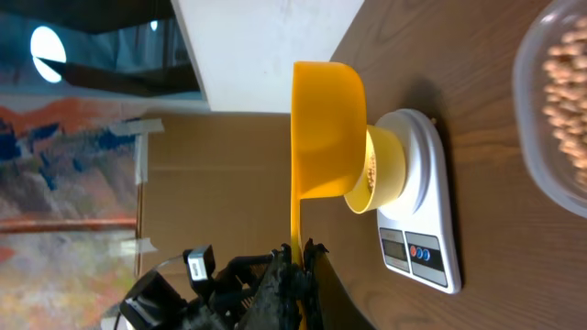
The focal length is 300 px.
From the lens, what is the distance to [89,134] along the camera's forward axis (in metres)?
1.097

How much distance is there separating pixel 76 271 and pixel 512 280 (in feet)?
4.095

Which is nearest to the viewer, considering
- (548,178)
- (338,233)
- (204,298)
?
(548,178)

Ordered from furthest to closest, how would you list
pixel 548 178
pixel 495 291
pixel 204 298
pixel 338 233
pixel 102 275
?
1. pixel 102 275
2. pixel 338 233
3. pixel 204 298
4. pixel 495 291
5. pixel 548 178

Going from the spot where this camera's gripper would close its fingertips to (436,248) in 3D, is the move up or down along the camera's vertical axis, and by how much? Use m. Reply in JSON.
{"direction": "down", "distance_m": 0.059}

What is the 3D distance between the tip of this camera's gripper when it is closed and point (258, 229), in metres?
1.068

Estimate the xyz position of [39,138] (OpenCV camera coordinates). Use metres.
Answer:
(-0.910, -0.089, 1.069)

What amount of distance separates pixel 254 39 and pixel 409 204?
20.92 inches

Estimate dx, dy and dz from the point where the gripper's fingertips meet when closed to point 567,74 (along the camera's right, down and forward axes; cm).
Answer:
(14.6, -8.1, 6.0)

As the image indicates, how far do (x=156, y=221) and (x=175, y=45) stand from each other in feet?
2.063

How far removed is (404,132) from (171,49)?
727 mm

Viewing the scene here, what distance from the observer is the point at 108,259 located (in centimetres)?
104.8

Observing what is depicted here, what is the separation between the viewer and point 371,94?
532mm

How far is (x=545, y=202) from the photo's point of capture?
22.8 centimetres

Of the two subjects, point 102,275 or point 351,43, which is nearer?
point 351,43

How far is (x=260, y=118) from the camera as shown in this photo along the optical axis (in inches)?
47.35

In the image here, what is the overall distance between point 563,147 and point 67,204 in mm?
1311

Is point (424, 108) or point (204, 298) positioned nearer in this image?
point (424, 108)

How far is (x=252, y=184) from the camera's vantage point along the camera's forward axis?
1.154 metres

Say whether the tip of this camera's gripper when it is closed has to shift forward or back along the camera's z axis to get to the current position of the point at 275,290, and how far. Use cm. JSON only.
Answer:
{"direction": "back", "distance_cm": 2.3}

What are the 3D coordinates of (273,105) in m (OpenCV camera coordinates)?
(-0.064, -0.219, 1.137)

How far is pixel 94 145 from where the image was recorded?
3.589 ft

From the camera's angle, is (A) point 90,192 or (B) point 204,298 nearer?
(B) point 204,298

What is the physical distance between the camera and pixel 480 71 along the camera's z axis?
11.41 inches

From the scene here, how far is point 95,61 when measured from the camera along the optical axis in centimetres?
91.9

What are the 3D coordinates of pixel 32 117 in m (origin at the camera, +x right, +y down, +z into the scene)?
(-0.942, -0.166, 1.075)

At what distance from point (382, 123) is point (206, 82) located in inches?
26.91
